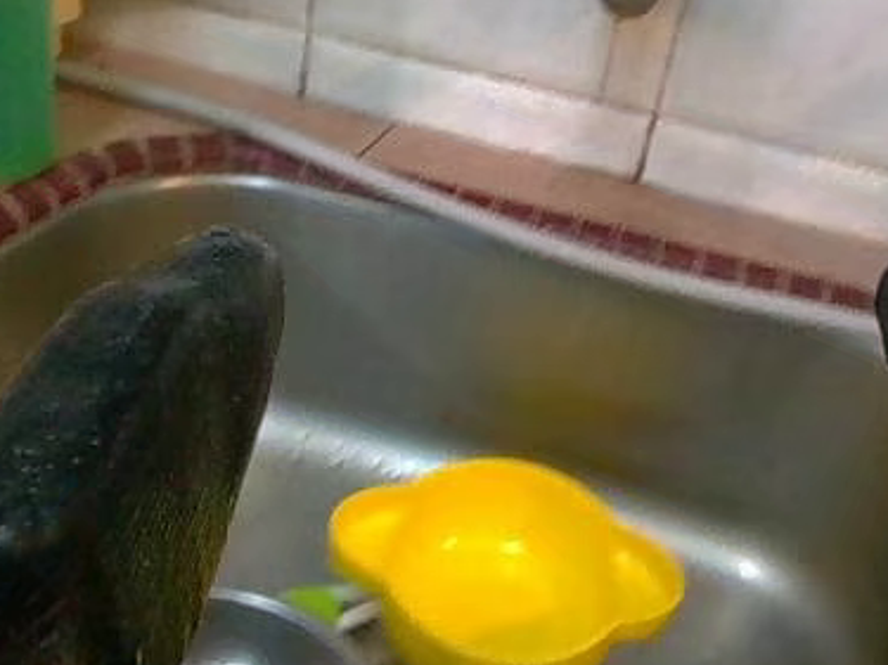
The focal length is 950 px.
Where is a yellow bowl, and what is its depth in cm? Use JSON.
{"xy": [503, 573], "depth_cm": 40.2}
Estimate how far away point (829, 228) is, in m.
0.480
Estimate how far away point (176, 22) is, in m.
0.518
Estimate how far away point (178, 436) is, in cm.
6.9
